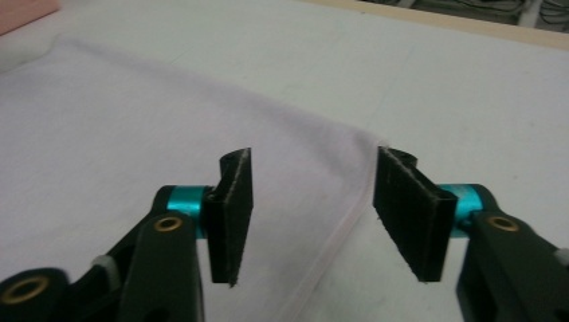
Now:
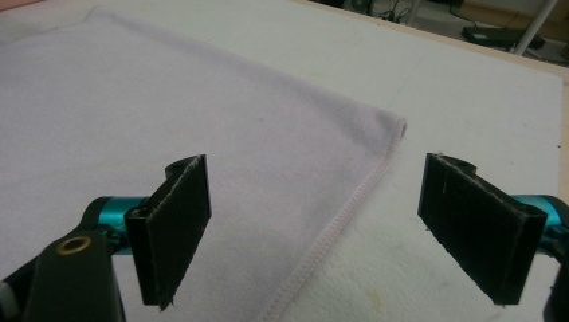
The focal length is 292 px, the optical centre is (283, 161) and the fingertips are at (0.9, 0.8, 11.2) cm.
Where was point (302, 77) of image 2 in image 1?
[275, 93]
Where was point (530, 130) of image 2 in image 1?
[538, 130]
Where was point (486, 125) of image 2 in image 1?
[485, 129]
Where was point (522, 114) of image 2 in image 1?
[529, 110]
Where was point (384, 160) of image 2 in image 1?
[363, 194]
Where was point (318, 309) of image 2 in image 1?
out of view
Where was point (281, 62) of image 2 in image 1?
[253, 76]
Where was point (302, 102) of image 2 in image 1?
[274, 127]
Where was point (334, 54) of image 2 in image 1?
[313, 58]
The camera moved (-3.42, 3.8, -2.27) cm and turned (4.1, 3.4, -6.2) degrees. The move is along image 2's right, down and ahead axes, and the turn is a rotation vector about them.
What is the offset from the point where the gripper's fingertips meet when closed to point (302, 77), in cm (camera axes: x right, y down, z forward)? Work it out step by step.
In image 1: (275, 93)
Lens distortion: small
Without the rotation = (275, 93) rotated by (-4.1, -3.4, 6.2) degrees = (264, 113)
Disparity in x = 264 - 302 = -38 px
Pixels from centre = 264 - 283 = -19 px
Depth = (focal length * move right - pixels from centre * move ahead) / disparity = (292 * (-3.42) - (-19) * (-2.27)) / (-38) = (-998.64 - 43.13) / (-38) = -1041.77 / (-38) = 27.4 cm
Right of the camera = (x - centre x) * depth / focal length = (302 - 283) * 27.4 / 292 = 1.8 cm
Down from the camera = (y - centre y) * depth / focal length = (77 - 161) * 27.4 / 292 = -7.9 cm
Offset = (right, down, depth) - fingertips = (1.8, -7.9, 27.4) - (0.9, 0.8, 11.2) = (0.9, -8.7, 16.2) cm
If I closed now, would that point be between the fingertips? no
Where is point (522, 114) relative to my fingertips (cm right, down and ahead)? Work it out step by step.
In image 1: (529, 110)
Lens distortion: small
Without the rotation = (529, 110) rotated by (-4.1, -3.4, 6.2) degrees = (502, 158)
Disparity in y = 158 - 114 = 44 px
Pixels from centre = 158 - 161 = -3 px
Depth = (focal length * move down - pixels from centre * move ahead) / disparity = (292 * 3.8 - (-3) * (-2.27)) / 44 = (1109.6 - 6.81) / 44 = 1102.79 / 44 = 25.1 cm
Right of the camera ~ 20.8 cm
Down from the camera ~ -4.1 cm
Offset = (right, down, depth) - fingertips = (20.8, -4.1, 25.1) - (0.9, 0.8, 11.2) = (19.9, -4.9, 13.9) cm
If I closed now, would that point be between the fingertips? no
